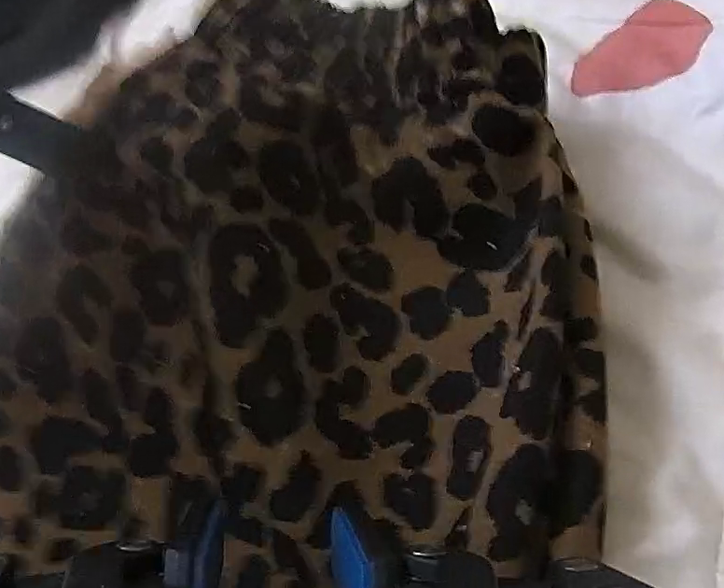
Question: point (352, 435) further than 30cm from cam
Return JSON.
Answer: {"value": false}

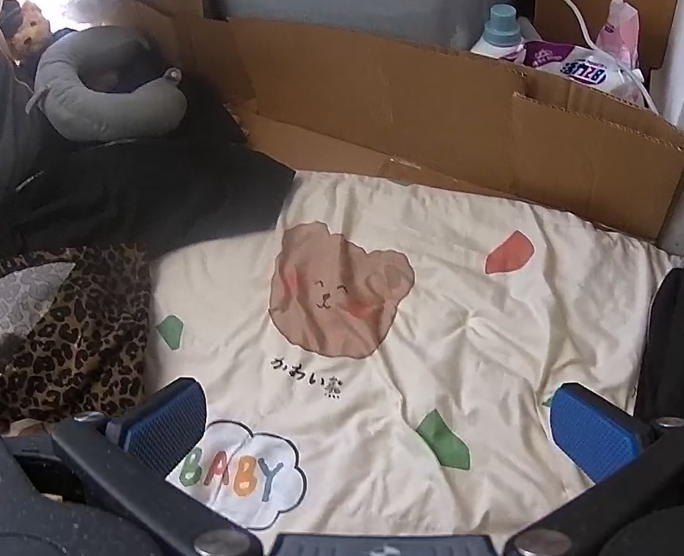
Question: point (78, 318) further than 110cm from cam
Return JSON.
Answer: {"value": false}

